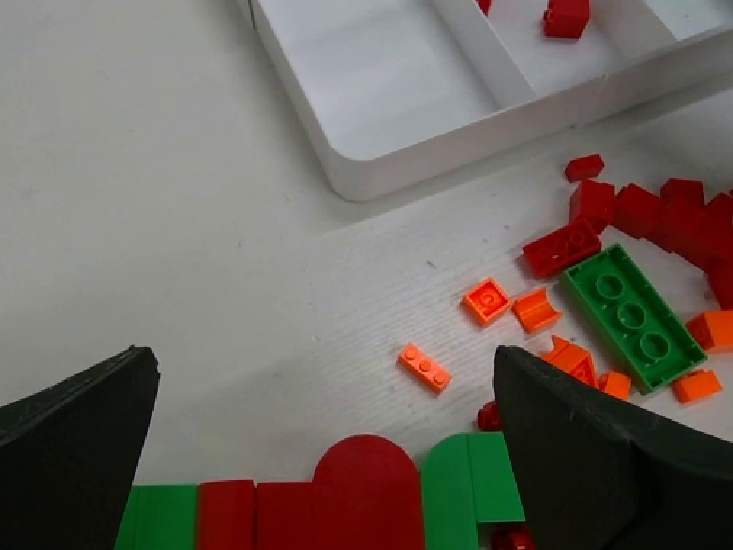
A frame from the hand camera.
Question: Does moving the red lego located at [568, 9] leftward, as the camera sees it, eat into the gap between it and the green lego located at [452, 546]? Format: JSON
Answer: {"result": "yes"}

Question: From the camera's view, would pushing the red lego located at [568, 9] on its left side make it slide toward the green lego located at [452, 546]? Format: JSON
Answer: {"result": "no"}

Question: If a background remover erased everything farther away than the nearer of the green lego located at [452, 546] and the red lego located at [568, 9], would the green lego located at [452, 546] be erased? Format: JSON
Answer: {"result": "no"}

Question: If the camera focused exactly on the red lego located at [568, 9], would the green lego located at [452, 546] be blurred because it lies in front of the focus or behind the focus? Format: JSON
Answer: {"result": "in front of the focus"}

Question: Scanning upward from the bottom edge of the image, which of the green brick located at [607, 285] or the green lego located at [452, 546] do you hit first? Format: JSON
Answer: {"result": "the green lego"}

